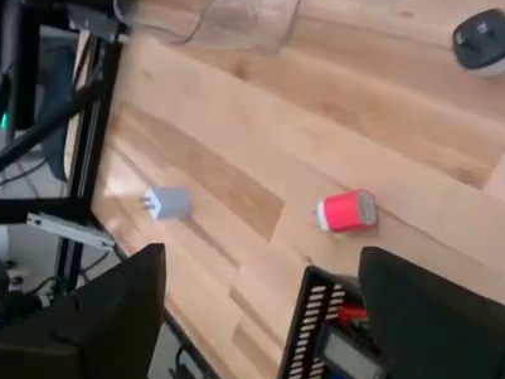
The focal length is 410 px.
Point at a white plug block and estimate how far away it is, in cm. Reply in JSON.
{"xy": [165, 202], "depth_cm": 48.5}
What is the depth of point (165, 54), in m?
0.545
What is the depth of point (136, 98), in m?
0.605
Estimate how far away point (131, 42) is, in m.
0.611
